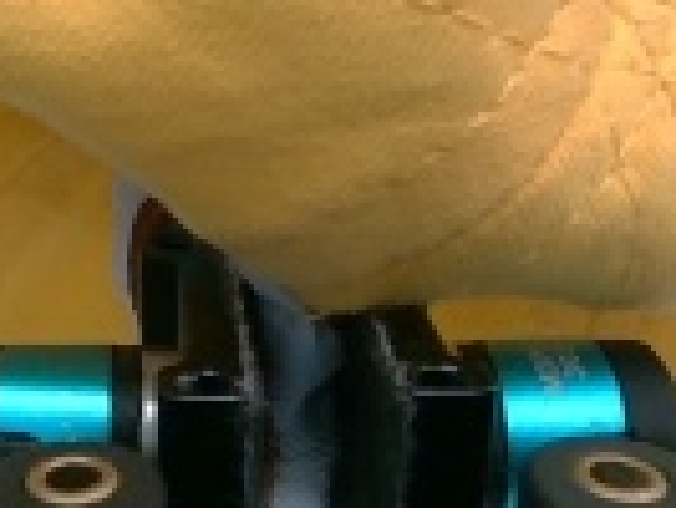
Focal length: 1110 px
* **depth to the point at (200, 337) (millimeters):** 89
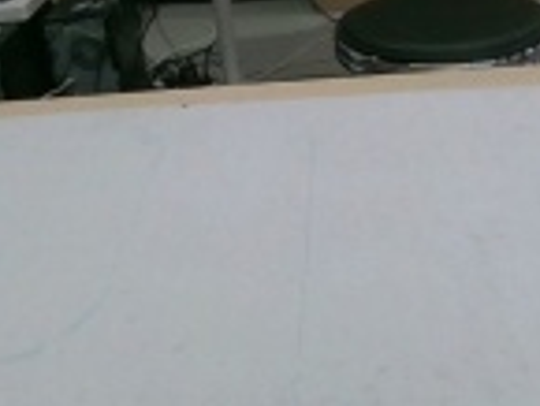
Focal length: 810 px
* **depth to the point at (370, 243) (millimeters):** 300
